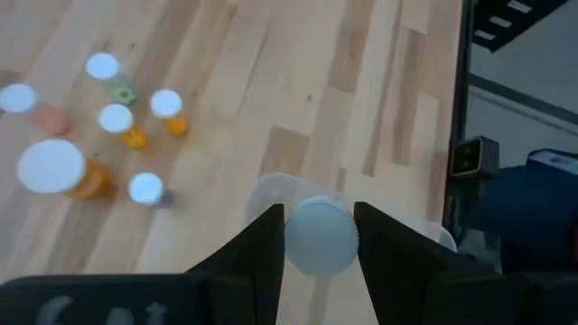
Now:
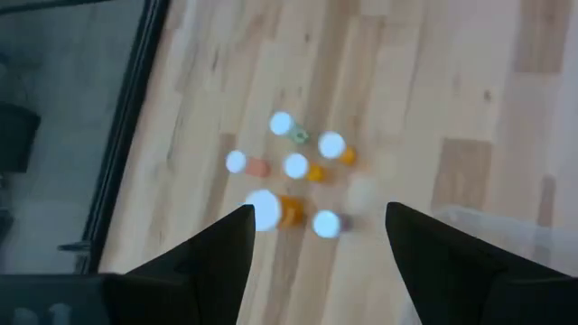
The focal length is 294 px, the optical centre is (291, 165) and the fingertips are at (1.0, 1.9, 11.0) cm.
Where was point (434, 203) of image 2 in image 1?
[261, 174]
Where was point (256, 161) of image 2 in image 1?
[51, 109]
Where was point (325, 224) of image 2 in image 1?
[145, 188]
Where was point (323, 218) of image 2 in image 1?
[144, 180]
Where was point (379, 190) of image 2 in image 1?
[209, 165]
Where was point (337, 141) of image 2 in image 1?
[174, 100]
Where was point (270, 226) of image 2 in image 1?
[63, 187]
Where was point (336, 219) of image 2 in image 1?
[160, 185]
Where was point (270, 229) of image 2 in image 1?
[62, 192]
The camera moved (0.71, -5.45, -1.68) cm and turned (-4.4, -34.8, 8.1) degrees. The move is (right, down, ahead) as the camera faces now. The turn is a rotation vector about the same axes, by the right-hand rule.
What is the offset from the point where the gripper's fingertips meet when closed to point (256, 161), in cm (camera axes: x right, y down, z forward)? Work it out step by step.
Same point in image 1: (51, 109)
Lens distortion: small
With the camera's turn undone = (51, 109) rotated by (4.4, 34.8, -8.1) degrees = (261, 116)
Shift in y = 116 - 161 = -45 px
Pixels from centre = 116 - 165 = -49 px
Depth = (focal length · move down - pixels from centre · move ahead) / shift = (294 · (-5.45) - (-49) · (-1.68)) / (-45) = (-1602.3 - 82.32) / (-45) = -1684.62 / (-45) = 37.4 cm
Right of the camera = (x - centre x) · depth / focal length = (256 - 291) · 37.4 / 294 = -4.5 cm
Down from the camera = (y - centre y) · depth / focal length = (161 - 165) · 37.4 / 294 = -0.5 cm
Offset = (right, down, depth) - fingertips = (-4.5, -0.5, 37.4) - (1.0, 1.9, 11.0) = (-5.5, -2.4, 26.4) cm
Between the fingers? no
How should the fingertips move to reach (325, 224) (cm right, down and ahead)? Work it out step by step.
Same point in image 1: (145, 188)
Lens distortion: small
With the camera's turn undone = (145, 188) rotated by (4.4, 34.8, -8.1) degrees = (337, 170)
Shift in y = 170 - 224 = -54 px
Pixels from centre = 170 - 165 = 5 px
Depth = (focal length · move down - pixels from centre · move ahead) / shift = (294 · (-5.45) - 5 · (-1.68)) / (-54) = (-1602.3 - (-8.4)) / (-54) = -1593.9 / (-54) = 29.5 cm
Right of the camera = (x - centre x) · depth / focal length = (325 - 291) · 29.5 / 294 = 3.4 cm
Down from the camera = (y - centre y) · depth / focal length = (224 - 165) · 29.5 / 294 = 5.9 cm
Offset = (right, down, depth) - fingertips = (3.4, 5.9, 29.5) - (1.0, 1.9, 11.0) = (2.4, 4.0, 18.5) cm
Between the fingers? no
